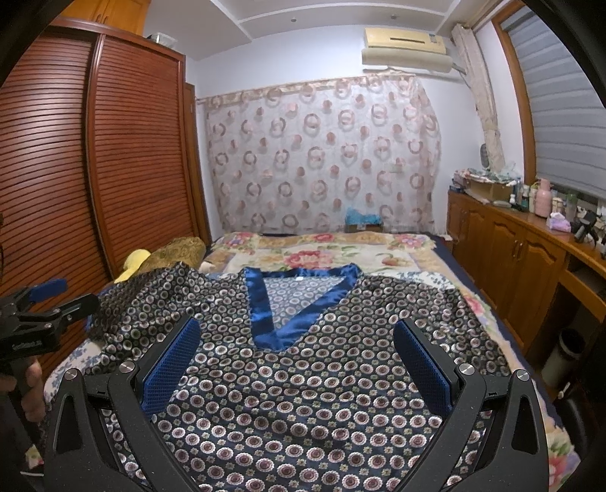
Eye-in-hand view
Operator: Between point [278, 276] and point [462, 348], what's closest to the camera? Tell me briefly.
Robot: Going with point [462, 348].
Operator: Please tell me the depth of point [369, 332] as seen from the camera. I need it in meters. Tell me briefly.
Robot: Around 0.30 m.
Operator: Where along the depth axis is point [276, 56], counting from the camera? I need it in meters. Tell me briefly.
Robot: About 1.72 m.
Operator: Point [332, 216] and point [369, 332]: distance? I need it in meters. Tell me briefly.
Robot: About 1.97 m.
Operator: Say the depth of point [332, 216]. I need it in meters. Tell me briefly.
Robot: Estimated at 2.21 m.
Operator: What's the camera depth reading for point [464, 162]? I need it in meters. Tell me briefly.
Robot: About 1.74 m.
Operator: What is the depth value of point [224, 179]? I need it in meters. Tell me briefly.
Robot: Close to 2.27 m.
Operator: How far is point [278, 276] from point [224, 179]? I need it in meters. Tell me briefly.
Robot: About 2.08 m apart.
